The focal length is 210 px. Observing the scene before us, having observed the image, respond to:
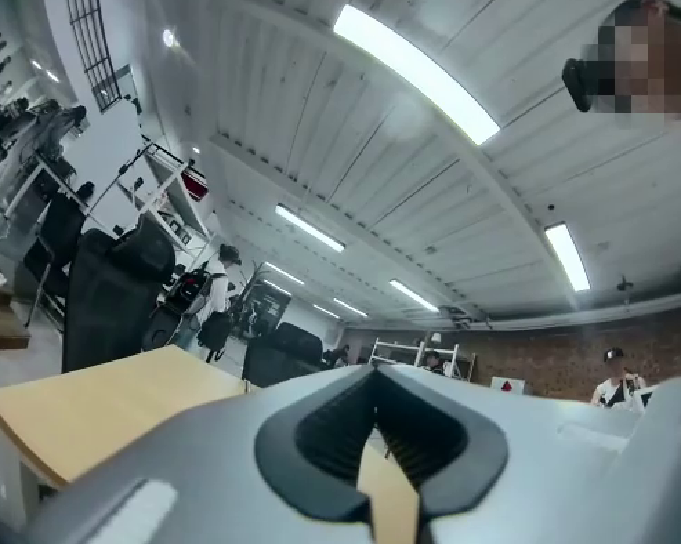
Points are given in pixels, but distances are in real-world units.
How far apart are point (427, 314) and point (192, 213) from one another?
3448 mm

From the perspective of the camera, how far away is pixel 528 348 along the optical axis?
6.229ft

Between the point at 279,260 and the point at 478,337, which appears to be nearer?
the point at 478,337

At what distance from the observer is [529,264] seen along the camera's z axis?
149.9 cm

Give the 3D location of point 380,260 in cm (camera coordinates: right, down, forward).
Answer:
(50.5, -15.0, 262.0)

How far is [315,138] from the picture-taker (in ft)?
4.91

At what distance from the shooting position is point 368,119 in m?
1.18

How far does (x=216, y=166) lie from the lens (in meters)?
2.35

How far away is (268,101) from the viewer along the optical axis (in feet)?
4.41

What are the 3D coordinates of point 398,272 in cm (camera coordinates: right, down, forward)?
(76.3, 1.1, 269.2)

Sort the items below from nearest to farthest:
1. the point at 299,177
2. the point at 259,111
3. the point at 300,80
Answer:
1. the point at 300,80
2. the point at 259,111
3. the point at 299,177

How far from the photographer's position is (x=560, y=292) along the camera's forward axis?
1.54 m

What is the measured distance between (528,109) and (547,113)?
4.32 inches

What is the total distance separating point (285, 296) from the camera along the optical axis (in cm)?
387.3

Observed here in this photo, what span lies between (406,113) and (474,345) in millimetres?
3074

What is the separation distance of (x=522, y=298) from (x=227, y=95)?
3.77 meters
